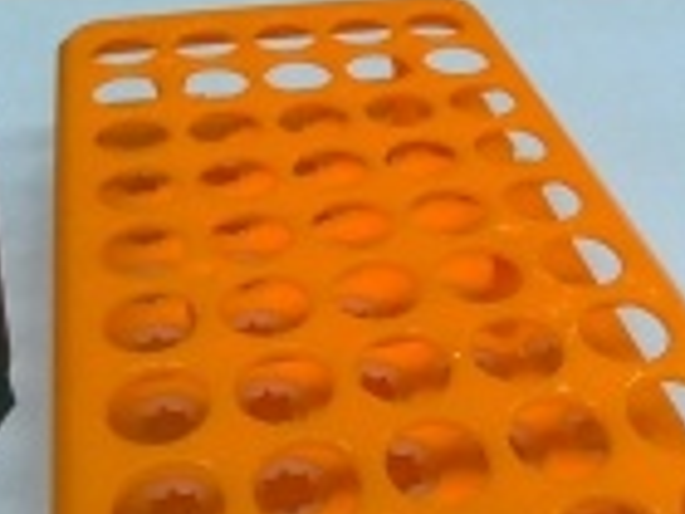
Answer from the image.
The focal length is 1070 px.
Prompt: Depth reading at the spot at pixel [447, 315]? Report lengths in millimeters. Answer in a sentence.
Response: From where the picture was taken, the spot at pixel [447, 315] is about 214 mm away.

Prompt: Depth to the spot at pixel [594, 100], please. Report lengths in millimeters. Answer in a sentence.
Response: The camera's distance to the spot at pixel [594, 100] comes out to 371 mm.

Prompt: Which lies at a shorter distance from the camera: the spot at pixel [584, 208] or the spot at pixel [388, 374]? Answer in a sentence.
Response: Between the spot at pixel [584, 208] and the spot at pixel [388, 374], the lens is nearest to the spot at pixel [388, 374].

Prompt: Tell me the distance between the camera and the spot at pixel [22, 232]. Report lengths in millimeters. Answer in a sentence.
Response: Looking through the camera, the spot at pixel [22, 232] is about 312 mm away.

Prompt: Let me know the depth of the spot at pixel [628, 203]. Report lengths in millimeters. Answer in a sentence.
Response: The spot at pixel [628, 203] appears at a camera distance of 324 mm.

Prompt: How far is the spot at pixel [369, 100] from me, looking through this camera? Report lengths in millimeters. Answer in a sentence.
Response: The distance between the lens and the spot at pixel [369, 100] is 278 mm.

